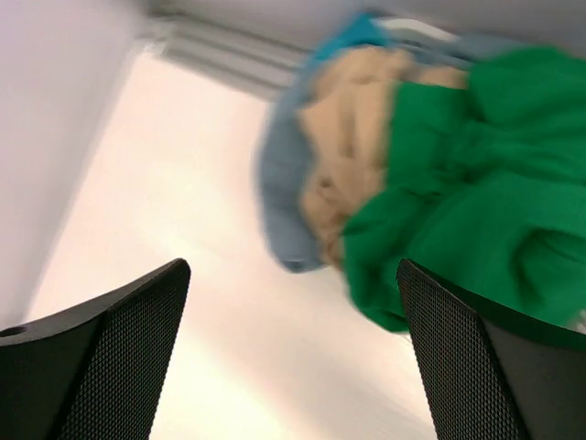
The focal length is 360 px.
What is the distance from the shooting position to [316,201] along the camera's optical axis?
35.1cm

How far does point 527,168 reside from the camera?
0.720ft

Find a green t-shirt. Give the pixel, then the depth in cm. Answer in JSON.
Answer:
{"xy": [476, 203], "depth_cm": 22.0}

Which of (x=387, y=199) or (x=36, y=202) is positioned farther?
(x=36, y=202)

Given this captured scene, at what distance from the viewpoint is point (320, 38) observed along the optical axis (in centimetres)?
47.9

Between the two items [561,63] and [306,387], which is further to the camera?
[306,387]

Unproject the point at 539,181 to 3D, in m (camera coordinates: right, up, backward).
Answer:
(0.139, 0.024, -0.203)

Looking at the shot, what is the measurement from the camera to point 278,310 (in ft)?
1.508

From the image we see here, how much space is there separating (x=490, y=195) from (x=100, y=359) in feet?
0.708

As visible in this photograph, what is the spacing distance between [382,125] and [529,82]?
0.098 metres

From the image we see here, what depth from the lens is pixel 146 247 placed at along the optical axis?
1.823 feet

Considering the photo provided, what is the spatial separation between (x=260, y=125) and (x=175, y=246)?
8.57 inches

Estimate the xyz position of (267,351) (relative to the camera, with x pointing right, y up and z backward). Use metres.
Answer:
(-0.038, -0.166, -0.460)

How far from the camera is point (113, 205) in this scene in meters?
0.590

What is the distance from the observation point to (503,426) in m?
0.076

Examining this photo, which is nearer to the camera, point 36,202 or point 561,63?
point 561,63

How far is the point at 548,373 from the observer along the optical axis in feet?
0.198

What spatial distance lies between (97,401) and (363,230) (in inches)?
8.39
